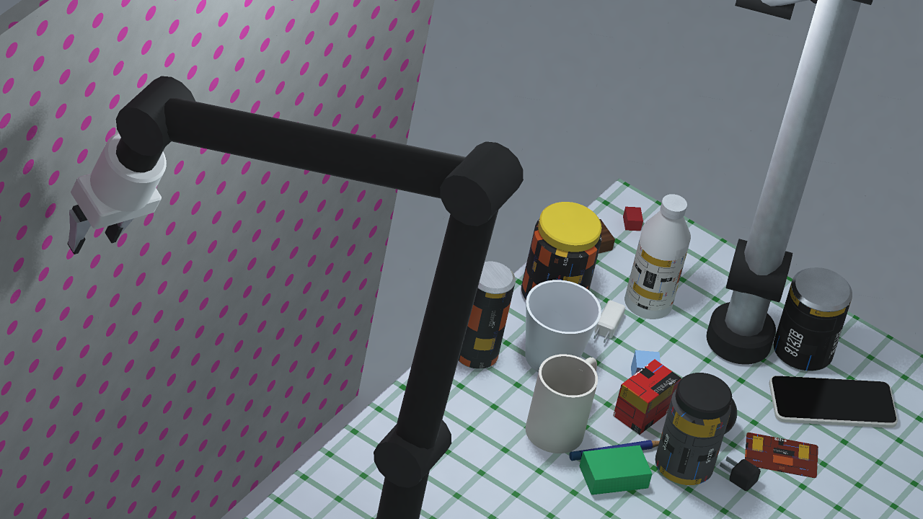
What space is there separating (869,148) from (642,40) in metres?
0.402

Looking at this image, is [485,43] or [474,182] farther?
[485,43]

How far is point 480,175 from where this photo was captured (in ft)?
12.117

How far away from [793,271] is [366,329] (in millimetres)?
760

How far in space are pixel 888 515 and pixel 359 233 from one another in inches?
36.24

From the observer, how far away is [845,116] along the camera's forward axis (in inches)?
228.17

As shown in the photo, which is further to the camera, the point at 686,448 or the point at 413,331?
the point at 413,331

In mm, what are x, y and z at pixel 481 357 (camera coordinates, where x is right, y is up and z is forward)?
(23, -115, 4352)

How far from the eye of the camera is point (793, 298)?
14.426 ft

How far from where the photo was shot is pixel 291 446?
5076 millimetres

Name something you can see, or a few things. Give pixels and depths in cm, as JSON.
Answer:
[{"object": "block", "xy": [632, 218], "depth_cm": 457.9}]

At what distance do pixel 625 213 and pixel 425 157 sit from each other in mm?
883

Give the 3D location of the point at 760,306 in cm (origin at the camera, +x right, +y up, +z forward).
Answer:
(35.4, -5.6, 440.0)

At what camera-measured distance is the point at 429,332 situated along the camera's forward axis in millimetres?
3857

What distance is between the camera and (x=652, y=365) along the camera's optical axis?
4.343m

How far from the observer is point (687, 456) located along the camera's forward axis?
424.7 centimetres

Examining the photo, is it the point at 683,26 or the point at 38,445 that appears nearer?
the point at 38,445

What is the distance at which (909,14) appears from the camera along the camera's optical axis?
6.006 meters
